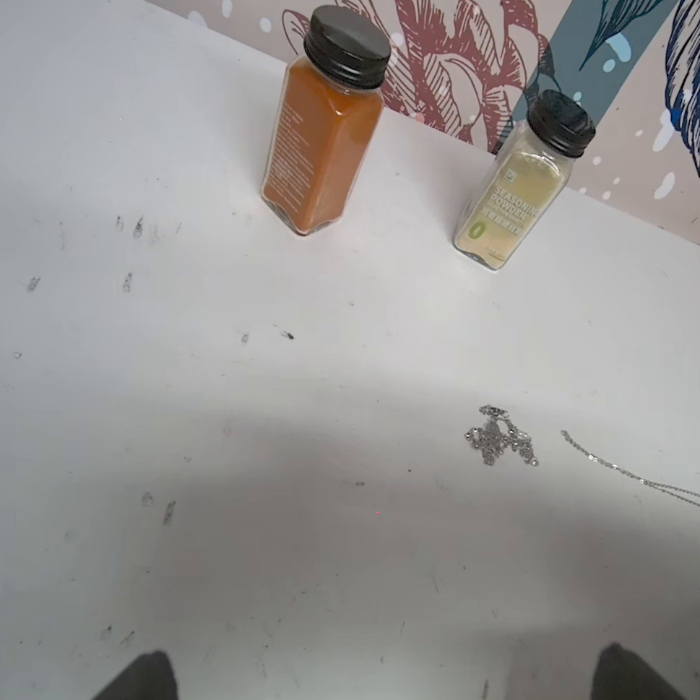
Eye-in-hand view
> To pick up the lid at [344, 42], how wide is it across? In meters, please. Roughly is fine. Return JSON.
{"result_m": 0.04}
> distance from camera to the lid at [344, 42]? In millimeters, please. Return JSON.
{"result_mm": 235}
